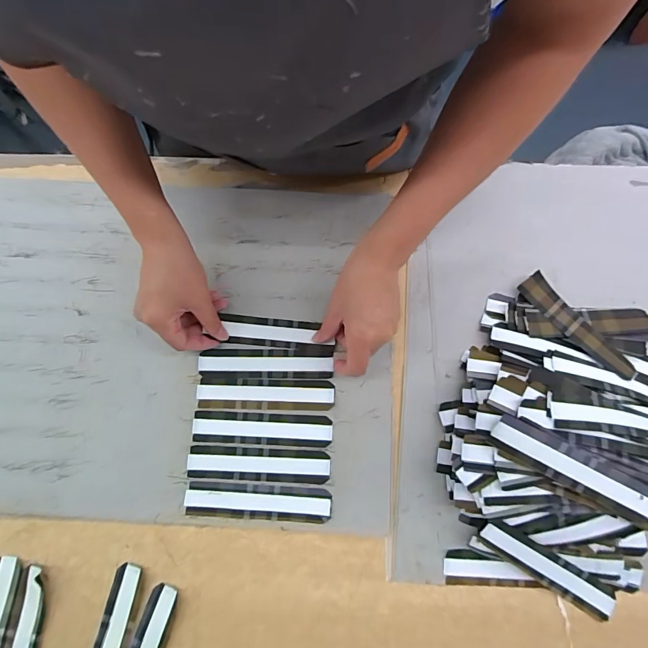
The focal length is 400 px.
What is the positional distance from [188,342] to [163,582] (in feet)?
0.745

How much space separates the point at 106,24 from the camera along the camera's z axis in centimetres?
18.4

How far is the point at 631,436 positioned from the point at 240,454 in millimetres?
358

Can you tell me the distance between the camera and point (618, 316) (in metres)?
0.437

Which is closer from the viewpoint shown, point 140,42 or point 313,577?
point 140,42

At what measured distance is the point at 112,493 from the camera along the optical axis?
0.390 m

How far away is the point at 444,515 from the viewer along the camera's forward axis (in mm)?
390

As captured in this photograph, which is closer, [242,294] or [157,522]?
[157,522]

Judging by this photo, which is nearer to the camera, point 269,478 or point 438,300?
point 269,478

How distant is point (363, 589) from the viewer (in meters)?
0.371

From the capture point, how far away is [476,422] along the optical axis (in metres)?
0.364

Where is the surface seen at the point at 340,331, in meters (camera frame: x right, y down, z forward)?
(0.017, 0.007, 0.407)

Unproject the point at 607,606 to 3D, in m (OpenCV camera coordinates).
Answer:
(0.259, 0.258, 0.362)

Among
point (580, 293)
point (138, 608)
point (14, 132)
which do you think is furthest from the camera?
point (14, 132)

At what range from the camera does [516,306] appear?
1.402 feet

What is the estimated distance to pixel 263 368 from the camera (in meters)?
0.422

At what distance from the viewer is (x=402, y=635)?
36.3cm

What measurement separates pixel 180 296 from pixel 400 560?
0.324 m

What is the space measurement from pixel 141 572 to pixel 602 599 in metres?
0.428

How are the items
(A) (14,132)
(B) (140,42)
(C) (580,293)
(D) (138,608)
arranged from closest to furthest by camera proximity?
(B) (140,42)
(D) (138,608)
(C) (580,293)
(A) (14,132)

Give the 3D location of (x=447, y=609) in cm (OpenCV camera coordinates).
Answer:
(11.5, 26.6, 36.9)

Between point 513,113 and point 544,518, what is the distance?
1.107 ft

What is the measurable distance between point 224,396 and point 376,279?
200mm
